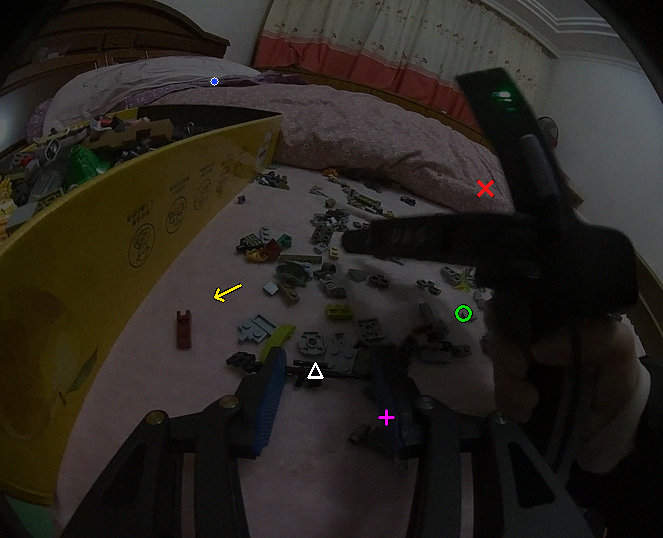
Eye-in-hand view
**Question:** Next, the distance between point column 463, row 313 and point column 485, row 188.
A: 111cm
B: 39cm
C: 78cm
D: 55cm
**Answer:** B

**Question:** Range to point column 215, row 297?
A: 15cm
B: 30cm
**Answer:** A

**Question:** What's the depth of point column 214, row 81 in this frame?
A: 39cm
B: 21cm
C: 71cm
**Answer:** A

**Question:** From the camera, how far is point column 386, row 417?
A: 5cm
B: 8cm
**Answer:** B

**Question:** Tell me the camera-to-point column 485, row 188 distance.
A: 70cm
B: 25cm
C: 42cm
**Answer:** C

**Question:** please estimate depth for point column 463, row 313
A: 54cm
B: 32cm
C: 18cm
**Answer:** C

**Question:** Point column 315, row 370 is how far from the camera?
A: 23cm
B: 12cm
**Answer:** B

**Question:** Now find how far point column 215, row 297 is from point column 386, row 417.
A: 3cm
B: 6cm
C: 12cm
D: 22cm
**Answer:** C

